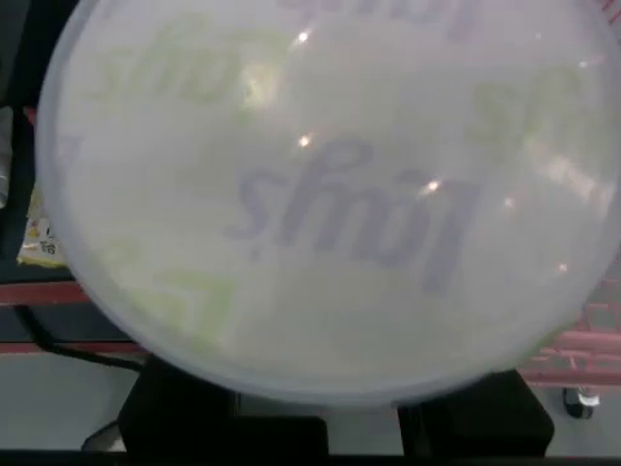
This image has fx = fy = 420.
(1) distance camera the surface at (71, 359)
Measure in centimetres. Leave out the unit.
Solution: 102.6
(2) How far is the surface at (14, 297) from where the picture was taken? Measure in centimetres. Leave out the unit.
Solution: 60.2
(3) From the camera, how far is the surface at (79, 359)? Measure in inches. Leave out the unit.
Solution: 39.2
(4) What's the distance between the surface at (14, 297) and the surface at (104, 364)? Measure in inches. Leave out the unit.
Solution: 18.4
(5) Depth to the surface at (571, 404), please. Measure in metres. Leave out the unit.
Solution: 0.939
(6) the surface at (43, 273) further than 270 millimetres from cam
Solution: Yes.
